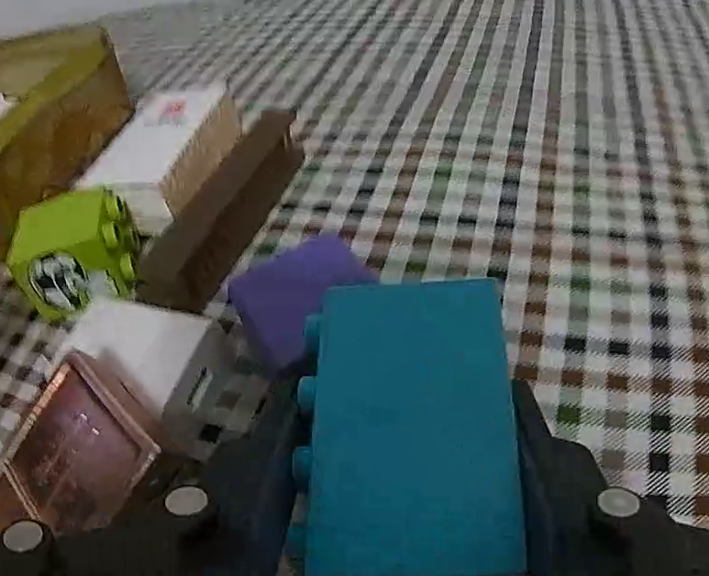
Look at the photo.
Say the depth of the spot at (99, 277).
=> Roughly 19.2 cm from the viewpoint.
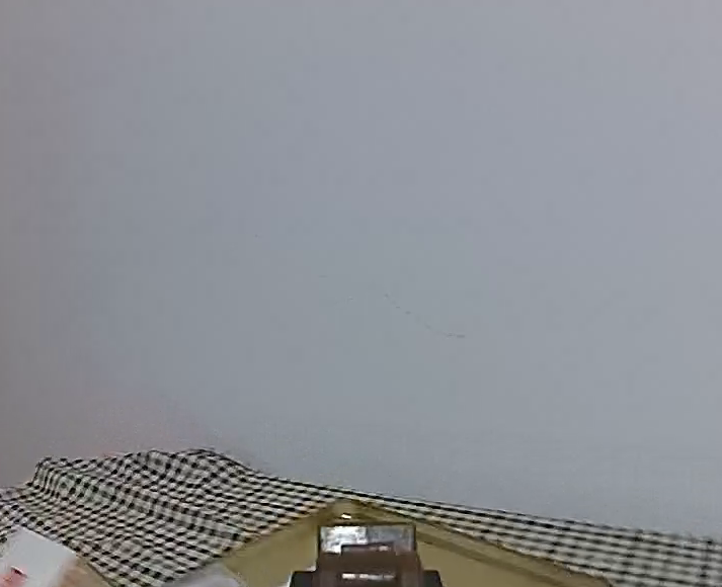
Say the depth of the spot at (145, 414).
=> Roughly 82.9 cm from the viewpoint.
